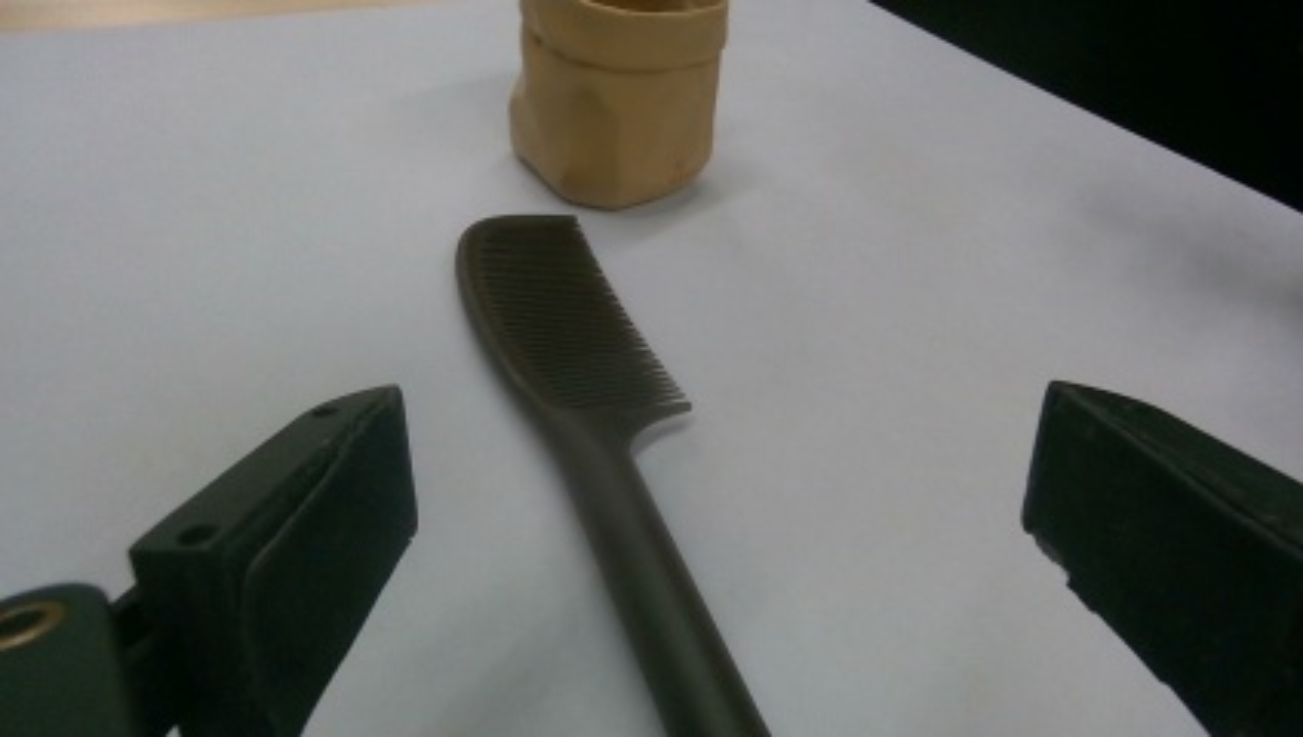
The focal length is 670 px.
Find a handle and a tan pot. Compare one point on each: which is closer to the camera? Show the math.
Handle: pixel (689, 670), depth ≈ 14.6 cm
Tan pot: pixel (613, 99), depth ≈ 23.1 cm
Comparison: 14.6 < 23.1
Closer: handle
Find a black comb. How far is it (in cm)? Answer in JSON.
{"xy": [582, 366], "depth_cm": 20.4}
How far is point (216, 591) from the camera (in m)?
0.056
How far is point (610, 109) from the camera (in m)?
0.234
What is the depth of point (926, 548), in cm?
19.0
